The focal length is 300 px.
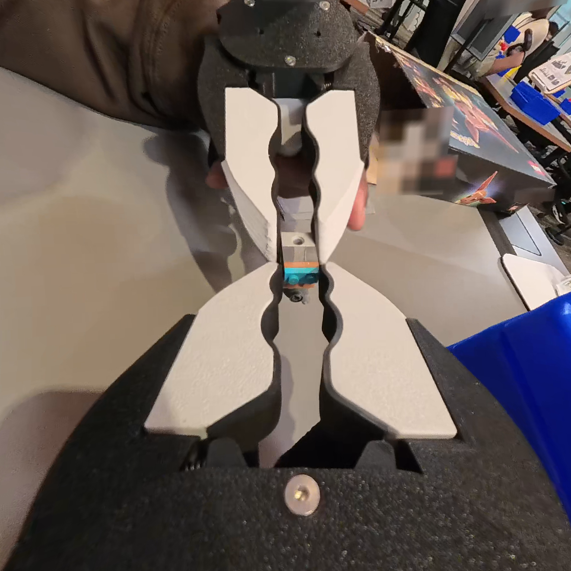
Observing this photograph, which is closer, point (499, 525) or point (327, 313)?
point (499, 525)

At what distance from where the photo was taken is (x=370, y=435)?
0.065 meters

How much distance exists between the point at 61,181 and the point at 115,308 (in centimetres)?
9.9

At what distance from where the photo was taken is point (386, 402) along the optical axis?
0.068 m

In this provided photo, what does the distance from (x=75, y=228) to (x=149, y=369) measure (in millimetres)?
158

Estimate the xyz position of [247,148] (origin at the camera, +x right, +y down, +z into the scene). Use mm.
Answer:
(-18, -67, 148)

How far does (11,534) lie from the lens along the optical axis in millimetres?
119

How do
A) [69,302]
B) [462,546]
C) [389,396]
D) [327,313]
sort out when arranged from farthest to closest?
[69,302] → [327,313] → [389,396] → [462,546]

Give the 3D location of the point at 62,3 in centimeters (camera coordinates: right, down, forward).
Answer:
(-14.8, -18.8, 21.1)

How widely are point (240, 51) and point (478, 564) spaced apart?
0.661ft

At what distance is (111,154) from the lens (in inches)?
9.17

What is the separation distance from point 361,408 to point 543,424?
0.323 ft

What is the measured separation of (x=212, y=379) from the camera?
75 mm

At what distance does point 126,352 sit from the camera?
166mm

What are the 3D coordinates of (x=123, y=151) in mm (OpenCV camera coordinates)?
(-124, -103, 239)

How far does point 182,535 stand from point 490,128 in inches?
23.86

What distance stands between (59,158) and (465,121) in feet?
1.565

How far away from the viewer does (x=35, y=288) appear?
16.6cm

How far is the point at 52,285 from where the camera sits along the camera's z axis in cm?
17.0

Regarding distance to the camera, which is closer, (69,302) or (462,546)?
(462,546)

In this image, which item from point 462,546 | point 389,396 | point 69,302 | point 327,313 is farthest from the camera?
point 69,302

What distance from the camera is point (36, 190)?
195 millimetres
